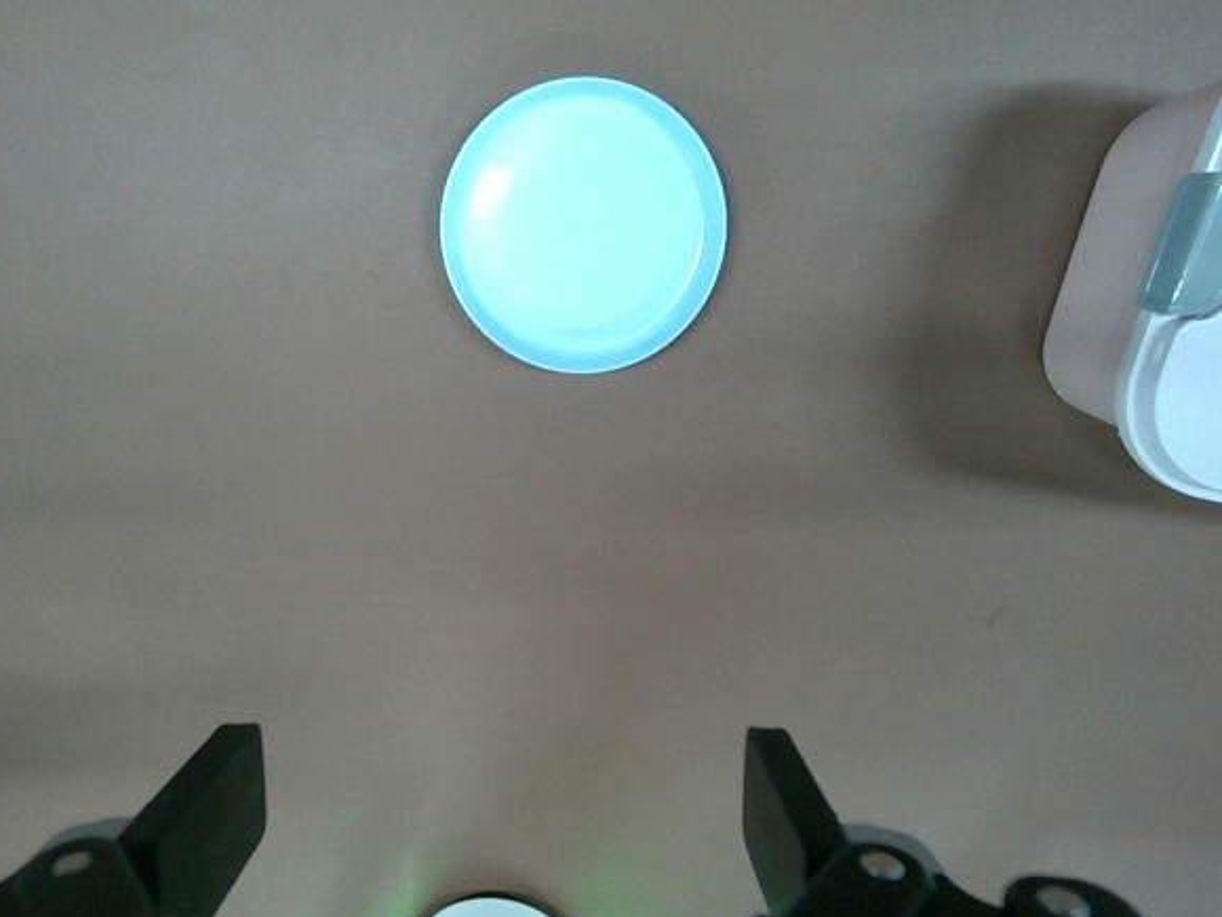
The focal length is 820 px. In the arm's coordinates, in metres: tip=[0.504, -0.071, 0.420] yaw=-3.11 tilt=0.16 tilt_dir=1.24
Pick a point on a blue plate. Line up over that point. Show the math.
Blue plate: pixel (582, 211)
Going straight down, the gripper lands at: (573, 412)
Gap right in the picture ~ 0.008 m
Gap up in the picture ~ 0.136 m
Picture right, in the arm's axes = (cos(yaw), sin(yaw)) = (cos(-3.11), sin(-3.11)) = (-1.000, -0.032)
Picture up, in the arm's axes = (-sin(yaw), cos(yaw)) = (0.032, -1.000)
Move = gap right * picture right + gap up * picture up = 0.008 * (-1.000, -0.032) + 0.136 * (0.032, -1.000) = (-0.004, -0.136) m
Goal = tip + move = (0.504, -0.071) + (-0.004, -0.136) = (0.500, -0.207) m
Distance to move = sqrt((-0.004)**2 + (-0.136)**2) = 0.136 m
Lined up to begin with (within 0.02 m)? 0.136 >= 0.02, so no
